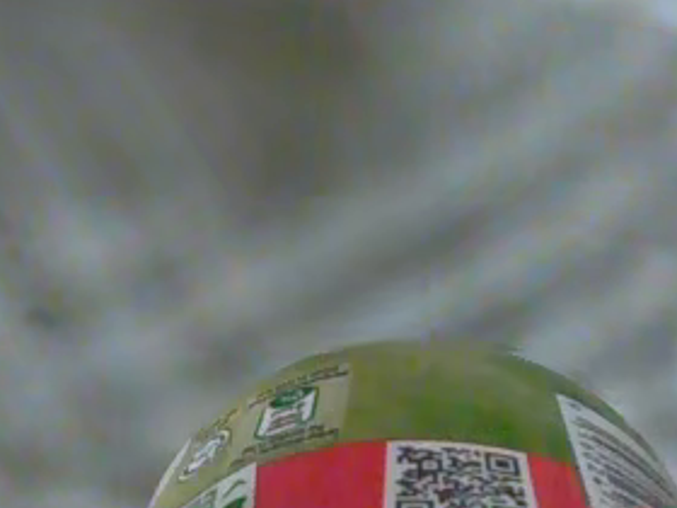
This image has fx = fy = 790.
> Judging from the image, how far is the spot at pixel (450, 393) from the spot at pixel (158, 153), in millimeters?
around 123 mm
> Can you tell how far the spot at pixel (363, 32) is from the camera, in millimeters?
around 177 mm
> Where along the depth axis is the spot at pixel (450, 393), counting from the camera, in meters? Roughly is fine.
around 0.08 m
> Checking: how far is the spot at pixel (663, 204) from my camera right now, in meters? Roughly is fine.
around 0.18 m
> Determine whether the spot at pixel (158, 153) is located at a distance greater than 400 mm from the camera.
no
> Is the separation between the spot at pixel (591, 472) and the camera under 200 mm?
yes
